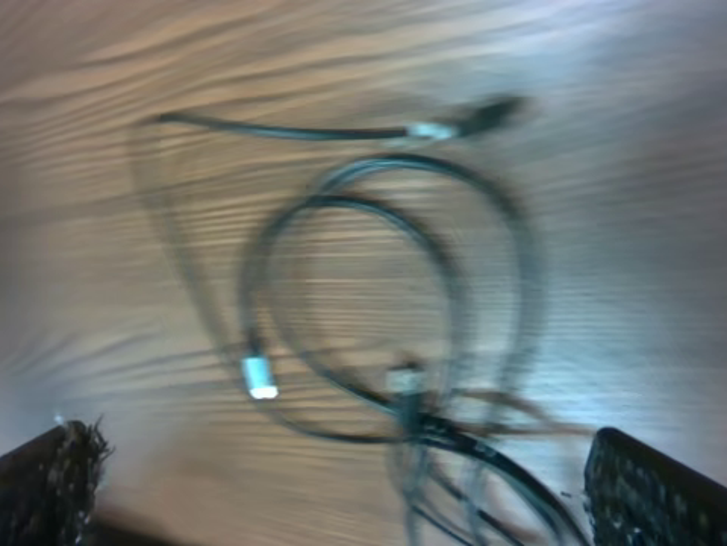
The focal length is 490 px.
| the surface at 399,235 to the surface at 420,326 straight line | 1.7 in |
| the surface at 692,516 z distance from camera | 2.7 in |
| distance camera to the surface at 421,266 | 8.4 in |
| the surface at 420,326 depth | 8.9 in |
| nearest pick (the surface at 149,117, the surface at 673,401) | the surface at 673,401 |
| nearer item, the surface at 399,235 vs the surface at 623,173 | the surface at 623,173 |
